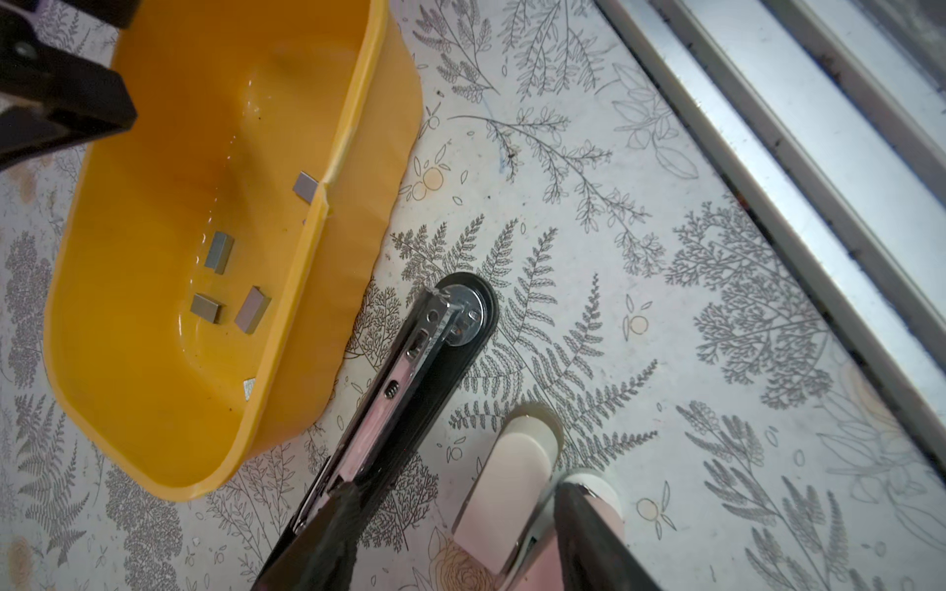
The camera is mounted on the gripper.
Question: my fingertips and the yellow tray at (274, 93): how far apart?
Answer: 25.6 centimetres.

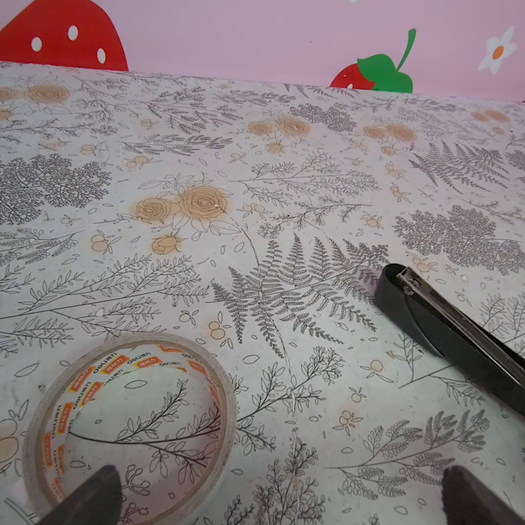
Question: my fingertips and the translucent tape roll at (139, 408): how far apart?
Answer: 11.8 centimetres.

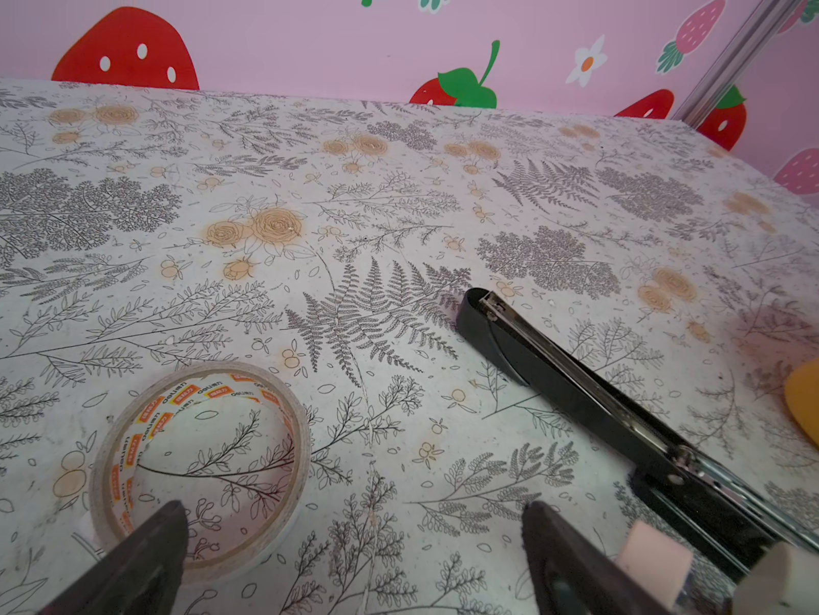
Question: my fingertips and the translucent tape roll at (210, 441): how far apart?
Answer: 11.6 centimetres.

